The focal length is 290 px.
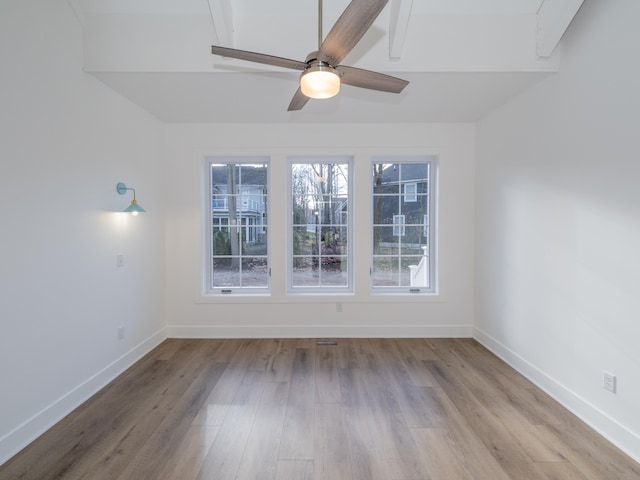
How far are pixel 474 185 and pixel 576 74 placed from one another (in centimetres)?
144

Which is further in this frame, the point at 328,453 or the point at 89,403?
the point at 89,403

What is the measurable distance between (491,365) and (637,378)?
1.15 metres

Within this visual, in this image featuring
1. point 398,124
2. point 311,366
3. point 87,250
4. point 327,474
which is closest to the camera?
point 327,474

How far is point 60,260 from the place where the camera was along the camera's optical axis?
6.78 ft

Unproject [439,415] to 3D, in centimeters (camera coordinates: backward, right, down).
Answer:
(-207, 85, 125)

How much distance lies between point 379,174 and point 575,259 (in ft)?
6.86

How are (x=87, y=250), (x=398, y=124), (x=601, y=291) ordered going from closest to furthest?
(x=601, y=291), (x=87, y=250), (x=398, y=124)

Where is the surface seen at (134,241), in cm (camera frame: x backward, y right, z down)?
(-289, -184, 1)

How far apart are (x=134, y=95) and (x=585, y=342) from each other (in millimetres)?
4187

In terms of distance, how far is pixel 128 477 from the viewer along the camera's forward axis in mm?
1568

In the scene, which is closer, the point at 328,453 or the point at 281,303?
the point at 328,453

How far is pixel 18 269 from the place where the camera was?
1.78 meters

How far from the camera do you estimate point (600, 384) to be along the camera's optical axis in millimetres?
1963

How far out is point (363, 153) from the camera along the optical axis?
3.45 meters

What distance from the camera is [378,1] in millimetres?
1257

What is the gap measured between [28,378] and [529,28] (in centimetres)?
433

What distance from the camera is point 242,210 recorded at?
3.62 m

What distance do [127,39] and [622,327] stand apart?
4.02 meters

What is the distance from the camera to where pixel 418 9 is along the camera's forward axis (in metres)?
2.23

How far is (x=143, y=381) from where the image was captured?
2.53 metres

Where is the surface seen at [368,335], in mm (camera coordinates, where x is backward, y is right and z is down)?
(-3463, 577, 1136)

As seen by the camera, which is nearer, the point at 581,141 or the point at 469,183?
the point at 581,141
